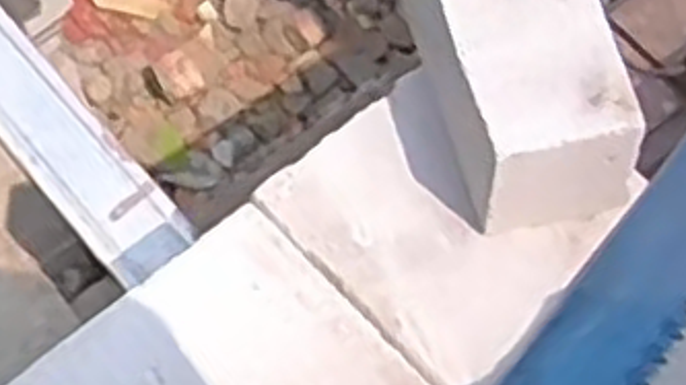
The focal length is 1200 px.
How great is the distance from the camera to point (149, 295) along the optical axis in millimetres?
750

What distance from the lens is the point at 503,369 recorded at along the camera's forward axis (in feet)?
2.357

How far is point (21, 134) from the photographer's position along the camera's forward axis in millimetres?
1055

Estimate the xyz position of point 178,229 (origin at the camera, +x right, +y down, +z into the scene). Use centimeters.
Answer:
(-13.4, 3.0, 100.5)

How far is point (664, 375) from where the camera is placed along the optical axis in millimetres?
709

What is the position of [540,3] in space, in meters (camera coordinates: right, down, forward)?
(0.122, -0.117, 0.734)

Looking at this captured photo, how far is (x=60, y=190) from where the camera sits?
1032 millimetres

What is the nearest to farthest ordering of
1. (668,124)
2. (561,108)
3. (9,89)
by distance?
(561,108) → (668,124) → (9,89)

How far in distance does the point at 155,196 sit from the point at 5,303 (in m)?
0.156

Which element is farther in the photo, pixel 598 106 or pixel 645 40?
pixel 645 40

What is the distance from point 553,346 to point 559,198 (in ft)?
0.350

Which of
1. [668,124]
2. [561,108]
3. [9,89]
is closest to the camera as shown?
[561,108]

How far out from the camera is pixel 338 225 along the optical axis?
2.540ft

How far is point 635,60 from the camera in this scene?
96.8 centimetres

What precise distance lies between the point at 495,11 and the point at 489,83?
0.057 metres

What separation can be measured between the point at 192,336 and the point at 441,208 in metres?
0.176

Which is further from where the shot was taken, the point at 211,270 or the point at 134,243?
the point at 134,243

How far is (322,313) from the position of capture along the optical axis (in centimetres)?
74.7

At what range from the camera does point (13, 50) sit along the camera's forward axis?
109.3 centimetres

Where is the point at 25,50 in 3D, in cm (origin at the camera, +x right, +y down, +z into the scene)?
(-28.0, -12.7, 109.5)

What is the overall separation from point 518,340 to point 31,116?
1.703 ft

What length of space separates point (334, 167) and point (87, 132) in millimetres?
326

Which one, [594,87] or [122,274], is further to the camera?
[122,274]
